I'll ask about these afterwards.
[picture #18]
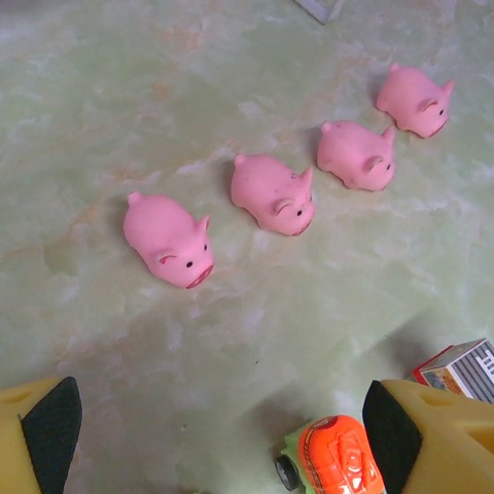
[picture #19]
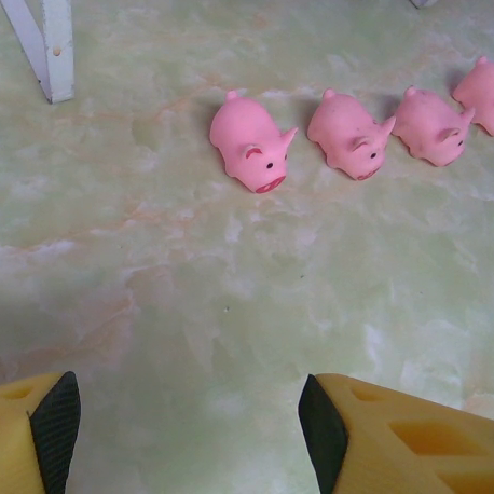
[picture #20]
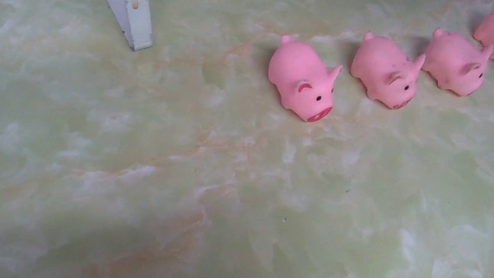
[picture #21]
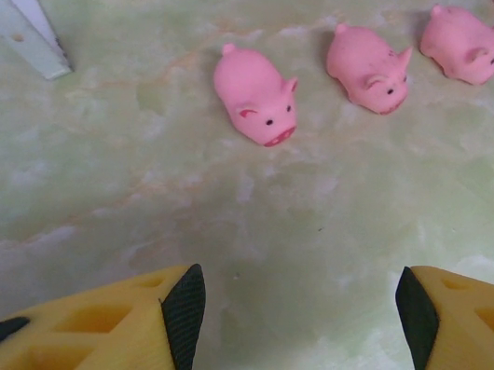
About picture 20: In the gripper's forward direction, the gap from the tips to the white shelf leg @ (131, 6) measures 4.4 in.
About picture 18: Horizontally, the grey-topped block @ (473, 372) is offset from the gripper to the right.
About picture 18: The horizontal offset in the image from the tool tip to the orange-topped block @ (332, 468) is 1.5 in to the right.
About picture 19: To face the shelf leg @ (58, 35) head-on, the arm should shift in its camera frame up.
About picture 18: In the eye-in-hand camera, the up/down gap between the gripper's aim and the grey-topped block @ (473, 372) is 2.0 in down.
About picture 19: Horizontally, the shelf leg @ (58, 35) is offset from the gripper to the left.
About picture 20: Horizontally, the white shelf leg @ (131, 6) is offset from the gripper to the left.
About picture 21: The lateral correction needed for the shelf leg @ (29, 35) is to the left.
